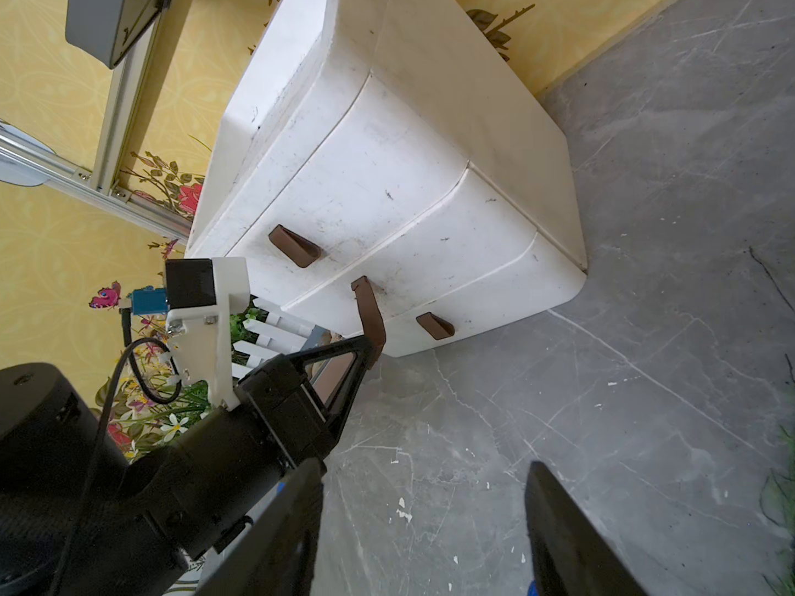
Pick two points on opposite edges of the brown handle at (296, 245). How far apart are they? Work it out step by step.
Actual size ~ 3.7 cm
Edge pixels: (275, 227), (314, 261)
Size in the image = sqrt((314 - 275)**2 + (261 - 227)**2) = 52 px
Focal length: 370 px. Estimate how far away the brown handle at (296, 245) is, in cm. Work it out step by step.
Depth = focal length * actual size / size in the image = 370 * 3.7 / 52 = 26.3 cm
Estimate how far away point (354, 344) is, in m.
0.266
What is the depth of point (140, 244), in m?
0.781
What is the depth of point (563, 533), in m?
0.070
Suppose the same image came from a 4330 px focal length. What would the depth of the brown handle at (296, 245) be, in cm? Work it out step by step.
Depth = focal length * actual size / size in the image = 4330 * 3.7 / 52 = 308.1 cm
